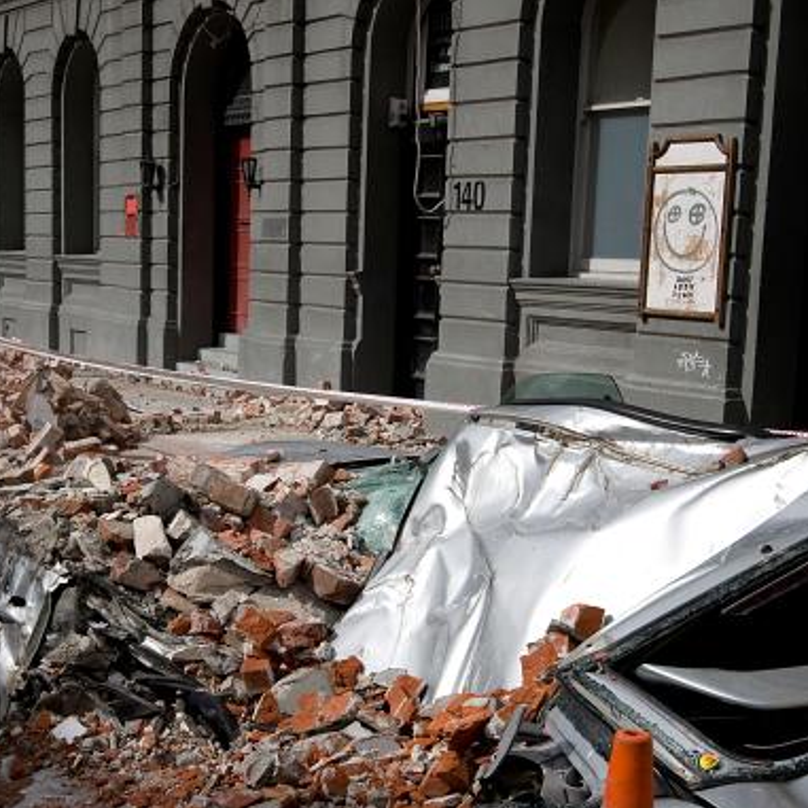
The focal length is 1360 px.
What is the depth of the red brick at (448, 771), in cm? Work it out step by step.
Endpoints: (422, 779), (471, 779)
Physical size: about 12.9 cm
Size in pixels = 471 - 422 = 49 px
Depth = focal length * physical size / size in pixels = 1360 * 12.9 / 49 = 358.0 cm
